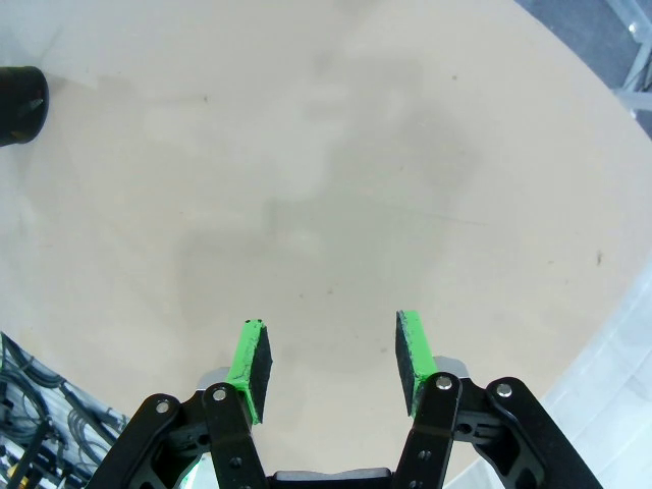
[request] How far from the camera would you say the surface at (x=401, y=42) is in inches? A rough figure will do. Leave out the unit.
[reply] 10
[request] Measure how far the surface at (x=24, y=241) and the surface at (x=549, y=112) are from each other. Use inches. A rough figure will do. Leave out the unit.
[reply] 21
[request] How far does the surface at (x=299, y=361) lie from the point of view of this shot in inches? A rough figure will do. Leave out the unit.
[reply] 14
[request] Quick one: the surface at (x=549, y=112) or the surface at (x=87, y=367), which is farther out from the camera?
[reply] surface at (x=87, y=367)
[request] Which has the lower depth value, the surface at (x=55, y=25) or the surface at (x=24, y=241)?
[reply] surface at (x=55, y=25)
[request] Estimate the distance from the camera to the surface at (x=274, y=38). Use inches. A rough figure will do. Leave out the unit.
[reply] 10
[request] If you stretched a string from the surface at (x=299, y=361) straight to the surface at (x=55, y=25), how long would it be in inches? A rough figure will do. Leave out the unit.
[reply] 16
